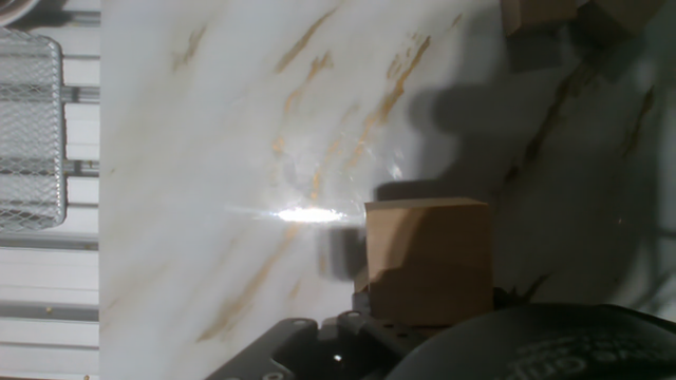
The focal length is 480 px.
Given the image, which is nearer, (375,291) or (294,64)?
(375,291)

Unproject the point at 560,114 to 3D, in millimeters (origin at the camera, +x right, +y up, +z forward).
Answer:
(127, 46, 283)

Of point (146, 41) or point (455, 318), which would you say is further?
point (146, 41)

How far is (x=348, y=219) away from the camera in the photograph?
29.1cm

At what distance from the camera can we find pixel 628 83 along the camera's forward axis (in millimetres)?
281

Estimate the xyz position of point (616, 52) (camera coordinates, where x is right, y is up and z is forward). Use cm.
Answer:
(15.9, 8.2, 28.0)

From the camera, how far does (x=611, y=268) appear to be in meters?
0.288

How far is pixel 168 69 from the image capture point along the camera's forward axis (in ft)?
0.944

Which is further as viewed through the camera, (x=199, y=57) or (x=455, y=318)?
(x=199, y=57)

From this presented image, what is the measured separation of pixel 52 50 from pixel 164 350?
19.6cm

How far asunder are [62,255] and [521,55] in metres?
0.304

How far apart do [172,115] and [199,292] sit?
110mm

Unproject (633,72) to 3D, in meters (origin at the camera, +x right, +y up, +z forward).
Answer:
(0.169, 0.070, 0.281)

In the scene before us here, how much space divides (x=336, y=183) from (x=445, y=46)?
0.103 m

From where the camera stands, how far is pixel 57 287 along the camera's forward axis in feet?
0.982

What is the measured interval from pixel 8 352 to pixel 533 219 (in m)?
0.339

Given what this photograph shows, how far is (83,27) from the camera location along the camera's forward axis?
11.37 inches

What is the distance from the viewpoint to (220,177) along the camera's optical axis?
0.954 feet

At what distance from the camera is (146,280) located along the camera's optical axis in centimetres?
29.6

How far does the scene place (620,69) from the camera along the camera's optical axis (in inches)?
11.05

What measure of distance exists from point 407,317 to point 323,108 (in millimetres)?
142
